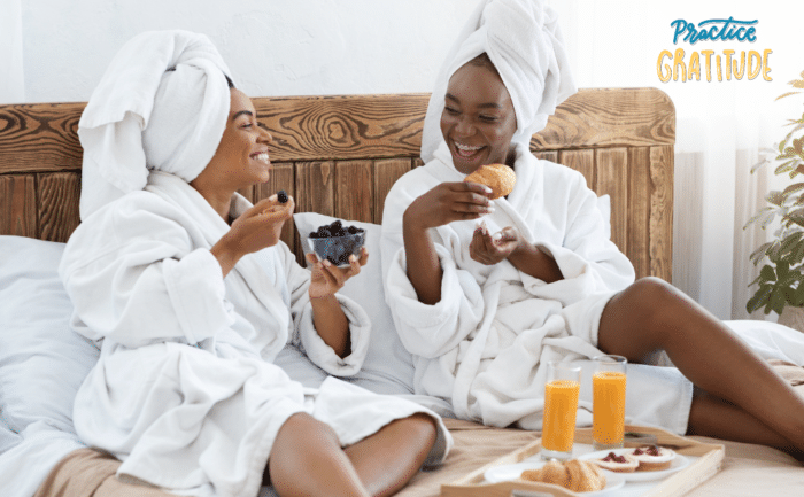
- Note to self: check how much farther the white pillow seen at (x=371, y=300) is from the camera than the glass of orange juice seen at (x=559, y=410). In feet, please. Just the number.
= 2.0
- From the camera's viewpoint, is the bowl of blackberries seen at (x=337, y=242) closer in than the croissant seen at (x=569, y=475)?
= no
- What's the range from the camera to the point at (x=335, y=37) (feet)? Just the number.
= 9.9
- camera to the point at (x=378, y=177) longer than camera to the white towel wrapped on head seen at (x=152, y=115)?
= yes
